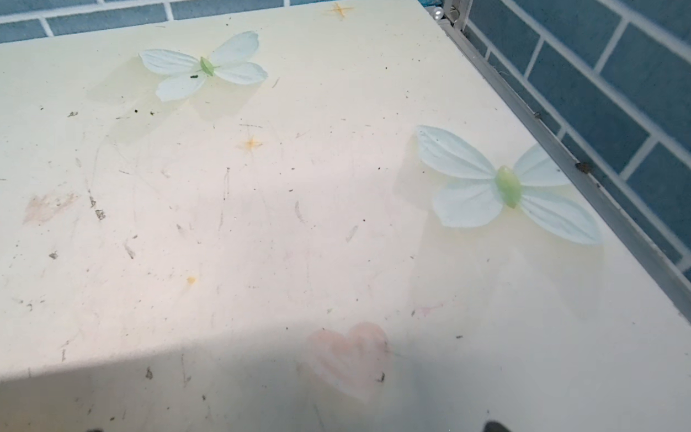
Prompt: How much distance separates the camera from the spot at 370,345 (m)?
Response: Estimated at 0.170 m.

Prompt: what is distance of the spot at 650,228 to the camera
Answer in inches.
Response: 11.1 in or so.

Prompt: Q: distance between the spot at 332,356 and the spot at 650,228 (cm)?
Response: Just about 24.0 cm.

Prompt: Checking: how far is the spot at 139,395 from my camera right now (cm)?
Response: 14.4 cm, roughly.

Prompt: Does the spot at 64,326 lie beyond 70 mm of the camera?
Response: Yes.

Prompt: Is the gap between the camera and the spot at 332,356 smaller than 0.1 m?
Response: No.

